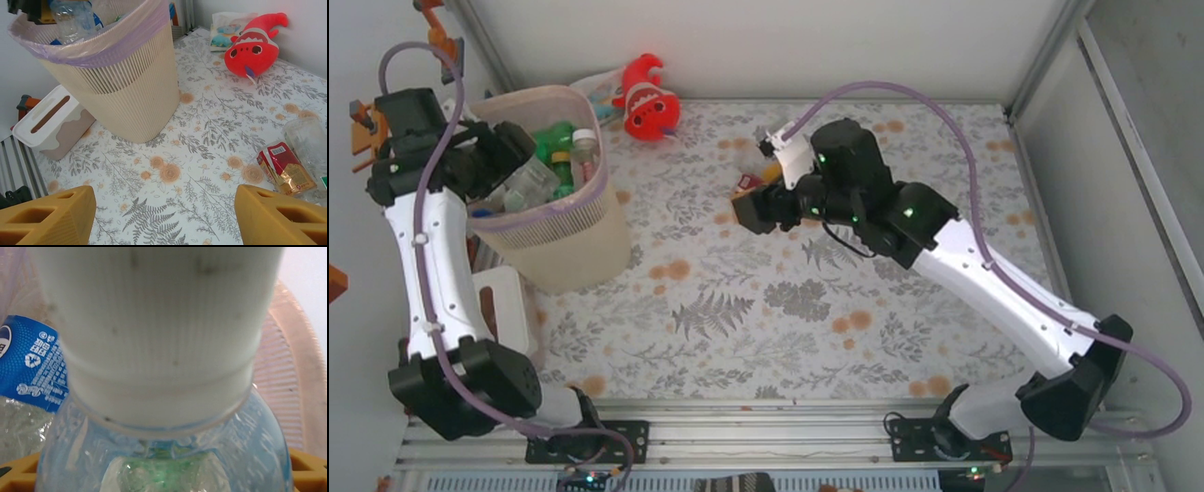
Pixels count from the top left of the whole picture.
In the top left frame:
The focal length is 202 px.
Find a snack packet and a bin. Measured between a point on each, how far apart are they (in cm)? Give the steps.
Snack packet: at (282, 168), depth ≈ 35.0 cm
Bin: at (118, 77), depth ≈ 32.3 cm
Offset across the image ≈ 32.0 cm
Depth offset = 35.0 − 32.3 = 2.7 cm
Total distance = √(offset across the image² + depth offset²) = √(32.0² + 2.7²) = 32.1 cm
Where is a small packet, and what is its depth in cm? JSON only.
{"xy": [227, 30], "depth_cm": 62.0}
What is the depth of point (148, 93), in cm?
39.7
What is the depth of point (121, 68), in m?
0.31
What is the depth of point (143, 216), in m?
0.41
